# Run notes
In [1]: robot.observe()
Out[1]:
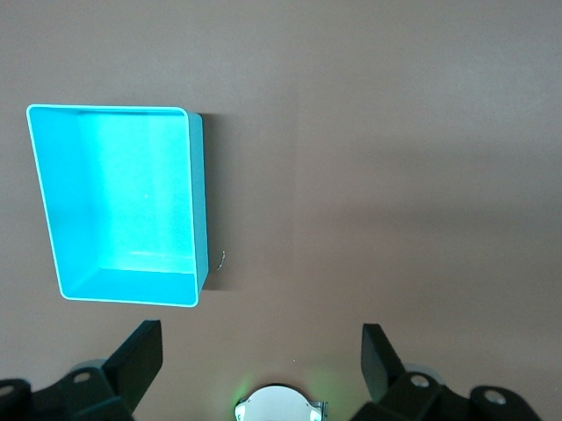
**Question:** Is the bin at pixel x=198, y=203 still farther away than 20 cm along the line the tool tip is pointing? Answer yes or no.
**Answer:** yes

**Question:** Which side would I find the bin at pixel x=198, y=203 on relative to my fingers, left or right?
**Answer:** left

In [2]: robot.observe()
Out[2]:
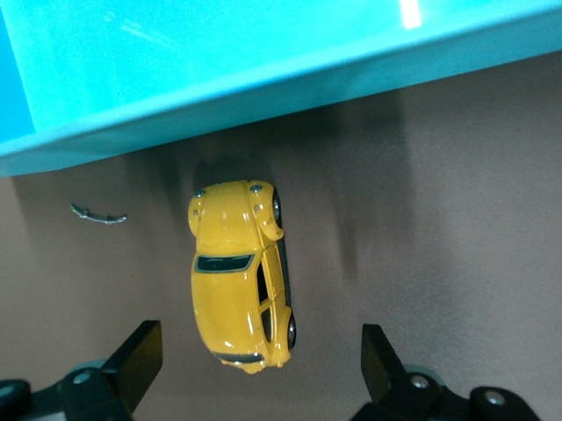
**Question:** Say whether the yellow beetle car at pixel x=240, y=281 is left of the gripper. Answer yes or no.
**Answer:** yes

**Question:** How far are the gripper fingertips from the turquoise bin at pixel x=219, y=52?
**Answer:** approx. 15.2 cm

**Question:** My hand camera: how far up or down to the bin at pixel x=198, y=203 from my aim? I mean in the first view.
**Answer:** up by 4.5 cm

